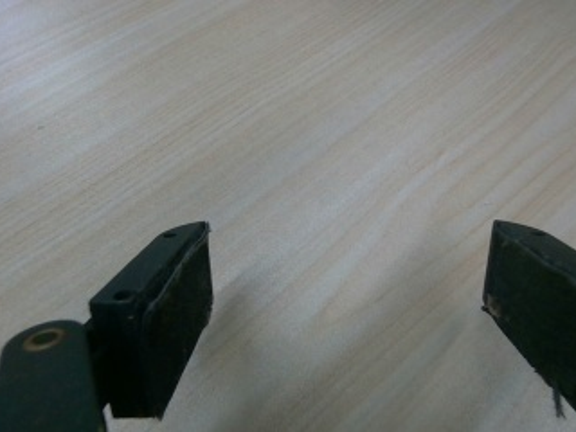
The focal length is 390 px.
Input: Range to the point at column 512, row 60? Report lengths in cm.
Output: 15.3 cm
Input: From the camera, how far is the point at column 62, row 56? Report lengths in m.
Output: 0.163 m
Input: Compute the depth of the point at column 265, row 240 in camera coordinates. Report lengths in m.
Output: 0.124 m
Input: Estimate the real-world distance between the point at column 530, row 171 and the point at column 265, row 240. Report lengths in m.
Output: 0.095 m
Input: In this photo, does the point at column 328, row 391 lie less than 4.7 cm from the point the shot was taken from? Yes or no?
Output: No
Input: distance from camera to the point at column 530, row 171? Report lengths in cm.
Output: 13.0 cm
